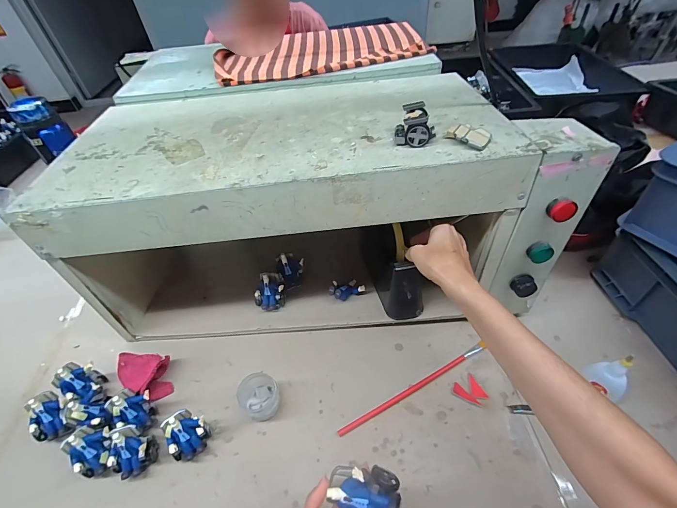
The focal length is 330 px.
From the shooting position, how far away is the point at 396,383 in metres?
0.49

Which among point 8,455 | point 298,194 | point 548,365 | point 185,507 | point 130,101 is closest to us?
point 548,365

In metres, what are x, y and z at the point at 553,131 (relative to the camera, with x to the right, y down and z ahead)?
(0.244, -0.139, 0.375)

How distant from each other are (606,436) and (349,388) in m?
0.30

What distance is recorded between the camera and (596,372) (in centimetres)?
43.1

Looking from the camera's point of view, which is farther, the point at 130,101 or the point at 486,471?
the point at 130,101

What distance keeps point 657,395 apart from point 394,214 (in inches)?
16.90

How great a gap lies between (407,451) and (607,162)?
16.08 inches

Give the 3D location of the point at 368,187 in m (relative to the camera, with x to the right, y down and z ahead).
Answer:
(0.032, -0.072, 0.357)

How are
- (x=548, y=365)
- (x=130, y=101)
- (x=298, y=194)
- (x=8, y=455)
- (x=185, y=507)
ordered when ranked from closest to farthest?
(x=548, y=365)
(x=298, y=194)
(x=185, y=507)
(x=8, y=455)
(x=130, y=101)

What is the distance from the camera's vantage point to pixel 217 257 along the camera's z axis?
1.909 feet

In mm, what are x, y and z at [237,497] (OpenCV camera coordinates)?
(-123, 296, 406)

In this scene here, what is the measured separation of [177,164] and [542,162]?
1.358 ft

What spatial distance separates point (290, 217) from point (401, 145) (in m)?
0.15

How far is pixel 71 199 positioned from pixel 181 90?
33.1 cm

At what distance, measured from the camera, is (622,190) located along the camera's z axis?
0.57 m

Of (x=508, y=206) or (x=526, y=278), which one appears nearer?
(x=508, y=206)

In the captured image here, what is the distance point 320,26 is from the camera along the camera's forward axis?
3.523ft

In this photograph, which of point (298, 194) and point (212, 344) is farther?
point (212, 344)

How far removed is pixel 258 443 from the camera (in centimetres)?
44.4

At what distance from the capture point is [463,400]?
460 millimetres

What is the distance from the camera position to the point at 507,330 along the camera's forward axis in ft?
1.02

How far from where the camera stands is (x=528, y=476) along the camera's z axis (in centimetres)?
39.8
